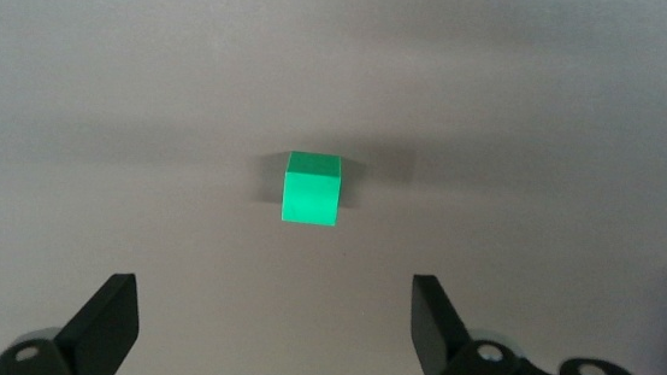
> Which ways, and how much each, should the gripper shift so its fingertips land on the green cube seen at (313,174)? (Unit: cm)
Should be 1.5 centimeters to the right, 2.7 centimeters up and 10.7 centimeters forward.
